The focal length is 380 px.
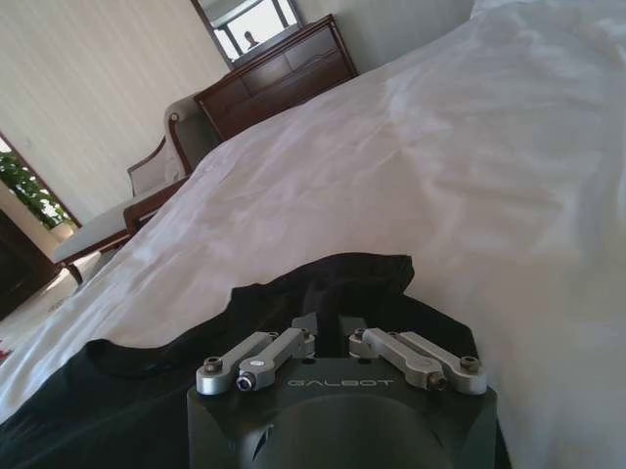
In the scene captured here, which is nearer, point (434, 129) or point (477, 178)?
point (477, 178)

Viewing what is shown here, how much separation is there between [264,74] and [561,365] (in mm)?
2834

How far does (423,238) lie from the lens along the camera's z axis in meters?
0.32

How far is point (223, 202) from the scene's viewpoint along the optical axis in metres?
0.68

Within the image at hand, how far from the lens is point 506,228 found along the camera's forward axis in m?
0.28

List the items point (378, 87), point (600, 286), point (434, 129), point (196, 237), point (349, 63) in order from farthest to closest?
1. point (349, 63)
2. point (378, 87)
3. point (196, 237)
4. point (434, 129)
5. point (600, 286)

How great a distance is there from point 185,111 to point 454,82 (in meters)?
2.51

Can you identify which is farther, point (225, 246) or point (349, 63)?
point (349, 63)

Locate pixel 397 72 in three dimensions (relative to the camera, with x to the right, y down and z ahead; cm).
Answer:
(22.2, -41.0, 95.1)

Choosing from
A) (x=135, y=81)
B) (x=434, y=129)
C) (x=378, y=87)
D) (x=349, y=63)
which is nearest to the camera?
(x=434, y=129)

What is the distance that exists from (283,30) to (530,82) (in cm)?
289.6

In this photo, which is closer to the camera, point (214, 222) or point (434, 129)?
point (434, 129)

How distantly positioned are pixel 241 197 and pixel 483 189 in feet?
1.42

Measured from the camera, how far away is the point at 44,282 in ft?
14.21

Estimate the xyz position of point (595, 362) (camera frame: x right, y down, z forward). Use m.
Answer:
(0.126, 0.055, 0.167)

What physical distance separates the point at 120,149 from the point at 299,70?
1.97 metres

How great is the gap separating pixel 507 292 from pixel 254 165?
657mm

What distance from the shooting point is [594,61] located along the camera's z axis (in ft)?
1.39

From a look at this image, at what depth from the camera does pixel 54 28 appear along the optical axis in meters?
3.13

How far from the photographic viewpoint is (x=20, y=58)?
3.27m

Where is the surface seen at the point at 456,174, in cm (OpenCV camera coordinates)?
(14.4, -6.1, 37.3)

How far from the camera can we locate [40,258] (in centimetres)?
435.9

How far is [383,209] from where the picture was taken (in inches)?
15.08
